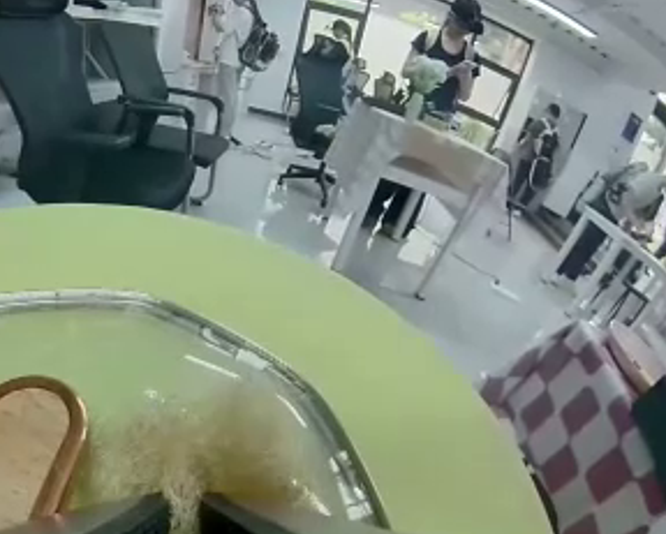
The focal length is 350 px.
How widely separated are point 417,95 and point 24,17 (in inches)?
61.50

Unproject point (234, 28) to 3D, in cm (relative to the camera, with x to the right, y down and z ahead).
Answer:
(-75.2, -235.8, 314.2)

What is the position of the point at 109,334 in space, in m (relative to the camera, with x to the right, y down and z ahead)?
(-0.133, 0.039, 0.181)

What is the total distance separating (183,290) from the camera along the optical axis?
0.248 meters

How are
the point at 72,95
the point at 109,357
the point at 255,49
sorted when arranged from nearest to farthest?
the point at 109,357 < the point at 72,95 < the point at 255,49

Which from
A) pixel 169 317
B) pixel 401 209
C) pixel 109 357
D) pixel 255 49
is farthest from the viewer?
pixel 255 49

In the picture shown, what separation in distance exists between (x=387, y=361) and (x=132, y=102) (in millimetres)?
1535

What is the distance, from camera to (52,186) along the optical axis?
860mm

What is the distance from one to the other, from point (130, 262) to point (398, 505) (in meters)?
0.254

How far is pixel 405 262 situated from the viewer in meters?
2.536

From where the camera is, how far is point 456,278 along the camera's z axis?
266.4cm

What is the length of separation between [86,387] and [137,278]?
0.110 metres

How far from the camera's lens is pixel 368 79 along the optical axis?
5.648m

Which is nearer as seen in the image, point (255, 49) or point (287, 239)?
point (287, 239)

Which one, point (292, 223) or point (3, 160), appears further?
point (292, 223)

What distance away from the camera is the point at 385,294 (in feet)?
6.720

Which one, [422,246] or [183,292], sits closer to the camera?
[183,292]

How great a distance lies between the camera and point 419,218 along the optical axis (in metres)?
3.474

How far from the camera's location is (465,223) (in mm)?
1893

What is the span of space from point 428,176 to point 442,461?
5.523ft

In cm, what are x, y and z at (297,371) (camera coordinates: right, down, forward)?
(-2.1, 6.7, 22.6)

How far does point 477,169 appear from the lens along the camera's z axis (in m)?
1.742

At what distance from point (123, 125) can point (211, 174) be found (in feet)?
2.218
